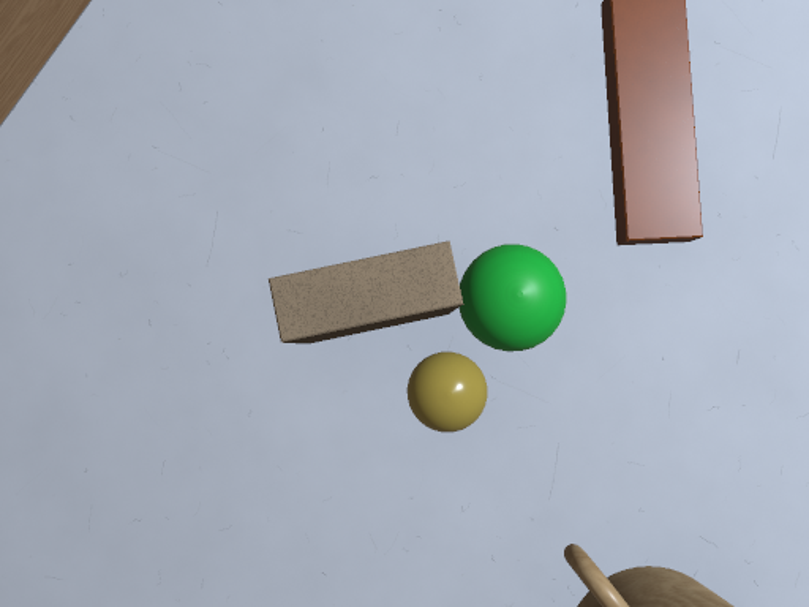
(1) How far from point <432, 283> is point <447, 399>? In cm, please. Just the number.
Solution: 8
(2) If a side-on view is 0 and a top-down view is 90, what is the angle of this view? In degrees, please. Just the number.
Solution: 87
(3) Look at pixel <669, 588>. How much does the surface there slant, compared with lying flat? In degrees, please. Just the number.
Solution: 89
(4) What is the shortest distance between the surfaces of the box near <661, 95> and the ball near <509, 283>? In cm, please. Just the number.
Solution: 4
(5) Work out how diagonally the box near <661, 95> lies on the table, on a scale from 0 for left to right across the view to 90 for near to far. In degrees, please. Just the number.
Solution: 87
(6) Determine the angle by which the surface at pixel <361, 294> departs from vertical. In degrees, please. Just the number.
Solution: 90
